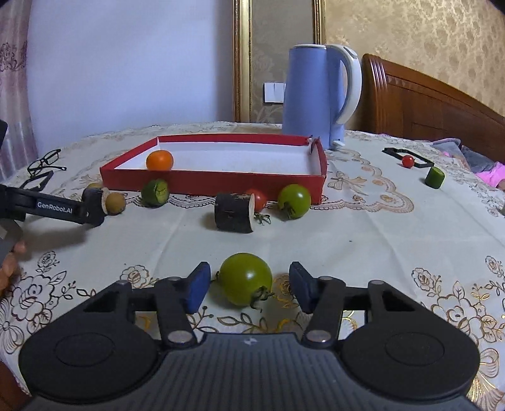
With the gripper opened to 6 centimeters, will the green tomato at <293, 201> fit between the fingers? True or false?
true
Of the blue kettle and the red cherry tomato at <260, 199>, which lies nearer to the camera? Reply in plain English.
Looking at the blue kettle and the red cherry tomato at <260, 199>, the camera sits closer to the red cherry tomato.
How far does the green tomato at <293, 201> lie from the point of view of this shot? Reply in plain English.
The depth of the green tomato at <293, 201> is 22.9 centimeters.
